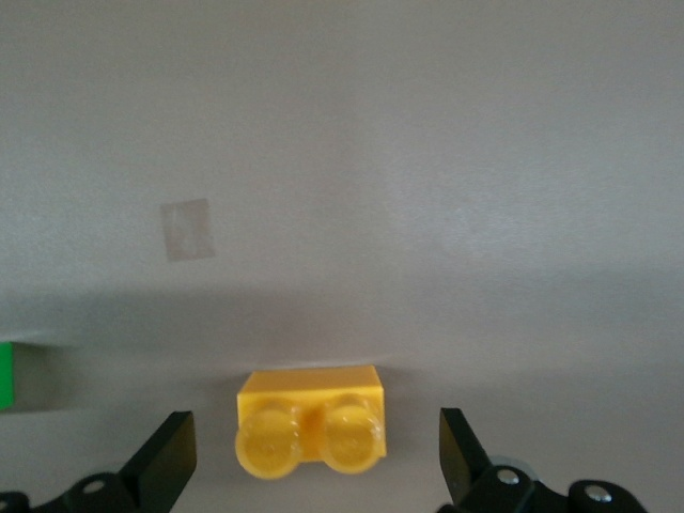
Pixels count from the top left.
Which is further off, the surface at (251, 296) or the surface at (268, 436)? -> surface at (251, 296)
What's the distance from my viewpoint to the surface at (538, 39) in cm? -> 22.1
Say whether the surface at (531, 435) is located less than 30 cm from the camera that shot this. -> Yes
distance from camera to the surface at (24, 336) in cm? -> 20.0
